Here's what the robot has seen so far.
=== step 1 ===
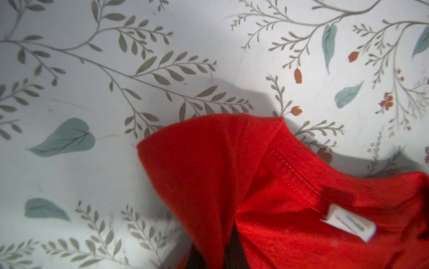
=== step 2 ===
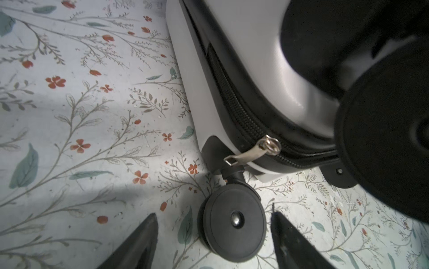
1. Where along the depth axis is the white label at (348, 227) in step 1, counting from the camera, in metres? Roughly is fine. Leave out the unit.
0.10
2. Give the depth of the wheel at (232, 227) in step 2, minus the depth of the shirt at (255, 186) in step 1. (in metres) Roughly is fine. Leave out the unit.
0.02
